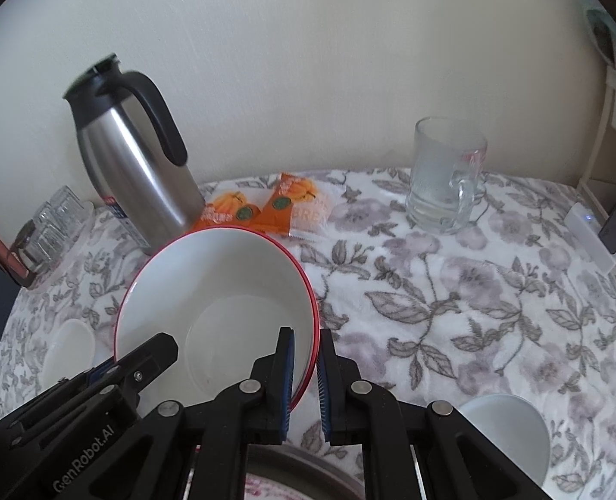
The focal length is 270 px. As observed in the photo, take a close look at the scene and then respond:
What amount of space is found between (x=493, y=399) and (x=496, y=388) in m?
0.060

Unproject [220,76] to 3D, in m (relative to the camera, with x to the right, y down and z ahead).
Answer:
(-0.125, -0.259, 0.315)

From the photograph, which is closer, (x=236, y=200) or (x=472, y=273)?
(x=472, y=273)

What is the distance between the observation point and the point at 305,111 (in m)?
0.360

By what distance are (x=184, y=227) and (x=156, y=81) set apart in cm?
25.0

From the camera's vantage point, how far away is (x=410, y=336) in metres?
0.215

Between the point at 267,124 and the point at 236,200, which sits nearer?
the point at 236,200

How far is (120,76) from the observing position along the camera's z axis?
17.7 centimetres

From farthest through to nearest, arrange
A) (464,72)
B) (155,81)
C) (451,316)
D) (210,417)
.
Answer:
(155,81)
(464,72)
(451,316)
(210,417)

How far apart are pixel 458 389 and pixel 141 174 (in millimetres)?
394

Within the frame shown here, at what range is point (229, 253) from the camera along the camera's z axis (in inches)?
5.96

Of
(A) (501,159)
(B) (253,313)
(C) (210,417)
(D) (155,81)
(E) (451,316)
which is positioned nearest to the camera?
(C) (210,417)

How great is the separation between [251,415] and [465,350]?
208mm

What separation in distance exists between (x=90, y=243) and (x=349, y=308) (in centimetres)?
51.2

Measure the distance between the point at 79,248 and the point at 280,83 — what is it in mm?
498

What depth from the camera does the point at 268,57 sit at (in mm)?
296

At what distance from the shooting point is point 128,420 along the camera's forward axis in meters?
0.070

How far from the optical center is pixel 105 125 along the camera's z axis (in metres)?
0.208

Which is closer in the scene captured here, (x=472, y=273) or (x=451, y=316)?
(x=451, y=316)

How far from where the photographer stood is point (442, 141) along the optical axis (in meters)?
0.217

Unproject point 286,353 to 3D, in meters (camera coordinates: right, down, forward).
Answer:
(-0.008, 0.040, 0.096)

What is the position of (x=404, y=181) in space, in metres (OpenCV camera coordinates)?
(0.138, -0.099, 0.354)

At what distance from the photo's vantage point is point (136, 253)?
13.85 inches
